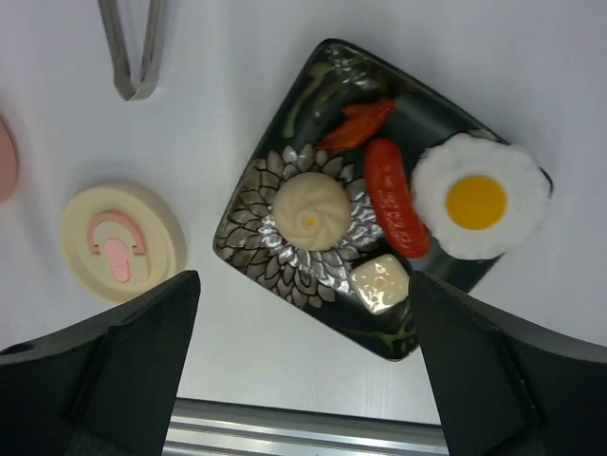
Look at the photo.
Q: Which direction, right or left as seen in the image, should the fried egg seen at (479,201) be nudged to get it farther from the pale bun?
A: Right
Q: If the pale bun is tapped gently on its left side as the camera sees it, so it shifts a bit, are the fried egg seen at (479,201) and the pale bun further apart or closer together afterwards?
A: Closer together
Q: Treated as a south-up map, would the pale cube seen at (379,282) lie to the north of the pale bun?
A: Yes
